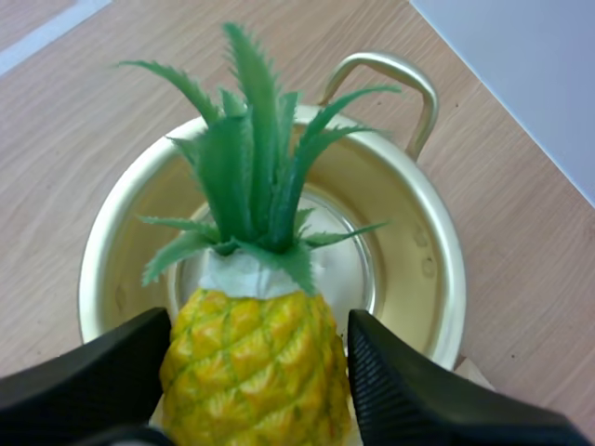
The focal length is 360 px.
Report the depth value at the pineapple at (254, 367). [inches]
3.5in or so.
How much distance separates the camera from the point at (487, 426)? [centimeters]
Roughly 5.2cm.
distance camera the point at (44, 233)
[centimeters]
21.3cm, roughly.
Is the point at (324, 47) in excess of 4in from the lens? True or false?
true
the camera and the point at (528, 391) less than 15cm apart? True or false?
false
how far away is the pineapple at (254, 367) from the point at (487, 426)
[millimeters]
About 54mm apart.
